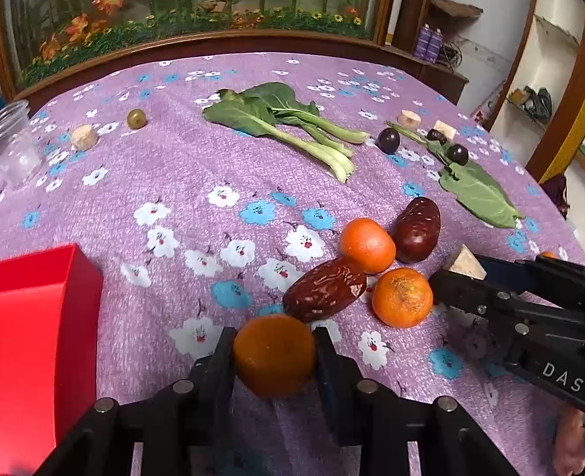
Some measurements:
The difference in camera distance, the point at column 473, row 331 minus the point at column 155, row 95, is -16.3 centimetres.
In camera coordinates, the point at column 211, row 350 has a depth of 11.6 centimetres.
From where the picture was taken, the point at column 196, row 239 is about 15.7 centimetres away.
